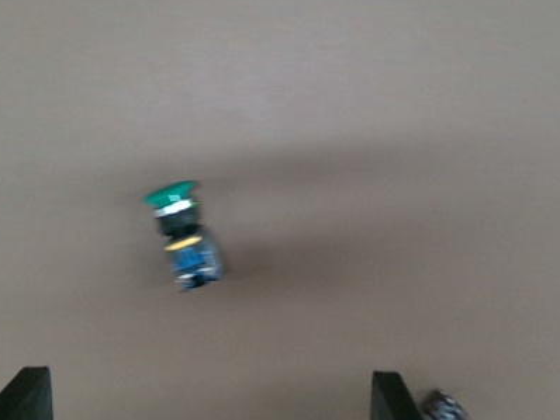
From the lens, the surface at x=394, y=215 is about 43.9 centimetres away.
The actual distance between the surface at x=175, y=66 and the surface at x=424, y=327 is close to 29.1 centimetres.
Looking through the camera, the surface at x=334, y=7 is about 40.9 centimetres away.
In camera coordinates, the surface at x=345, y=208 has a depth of 43.7 centimetres.
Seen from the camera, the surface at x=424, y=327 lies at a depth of 45.6 centimetres.
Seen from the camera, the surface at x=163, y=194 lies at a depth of 39.9 centimetres.
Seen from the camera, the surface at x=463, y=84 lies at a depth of 42.3 centimetres.
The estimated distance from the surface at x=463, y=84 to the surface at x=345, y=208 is 13.2 centimetres.
